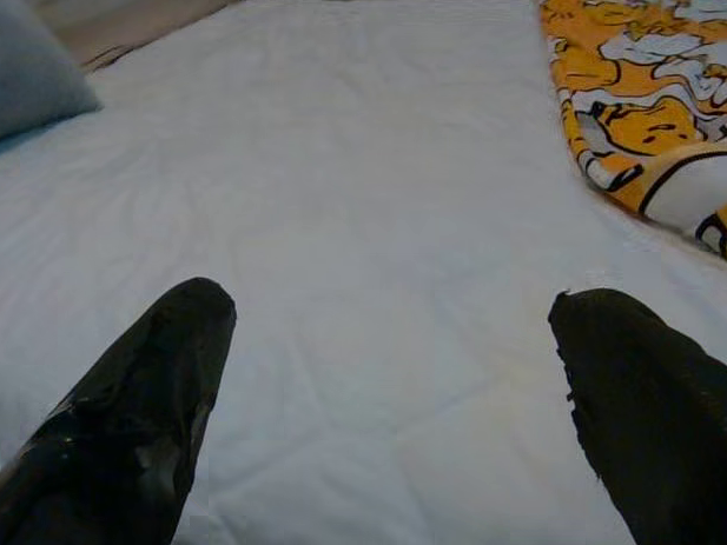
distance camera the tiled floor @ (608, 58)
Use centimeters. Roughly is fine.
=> I can't tell, because I don't see any tiled floor.
